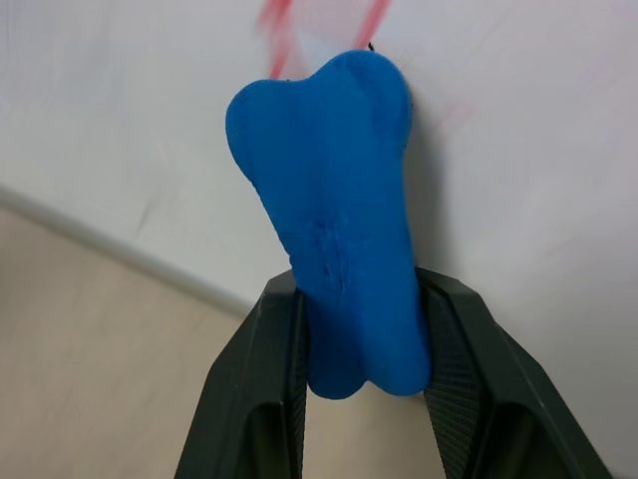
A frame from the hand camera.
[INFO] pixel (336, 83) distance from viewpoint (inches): 3
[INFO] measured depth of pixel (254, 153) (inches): 3
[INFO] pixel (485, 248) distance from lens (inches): 4
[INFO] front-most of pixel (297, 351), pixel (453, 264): pixel (297, 351)
